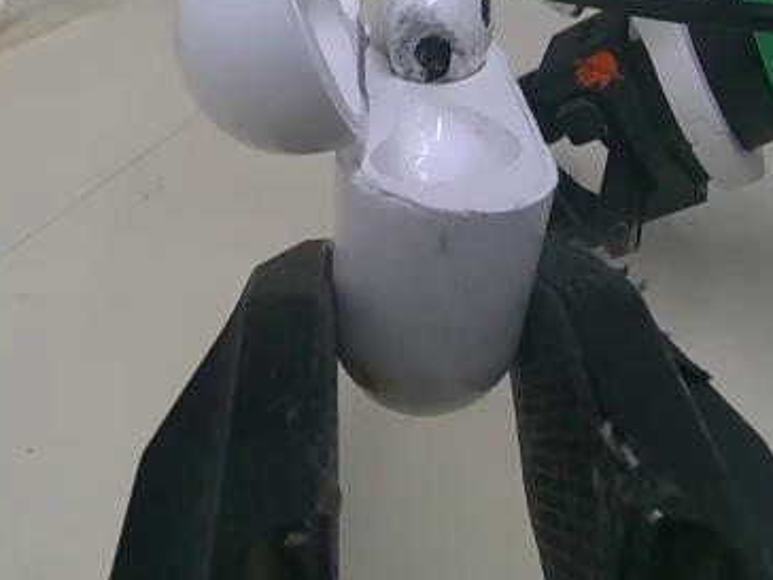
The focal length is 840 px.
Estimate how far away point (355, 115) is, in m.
0.075
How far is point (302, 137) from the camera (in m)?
0.077
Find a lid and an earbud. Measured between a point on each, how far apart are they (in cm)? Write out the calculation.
Lid: at (270, 30), depth ≈ 7.0 cm
Earbud: at (440, 26), depth ≈ 8.0 cm
Offset across the image ≈ 1.5 cm
Depth offset = 8.0 - 7.0 = 1.0 cm
Distance = sqrt(offset across the image^2 + depth offset^2) = sqrt(1.5^2 + 1.0^2) = 1.8 cm
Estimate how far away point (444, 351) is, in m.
0.079
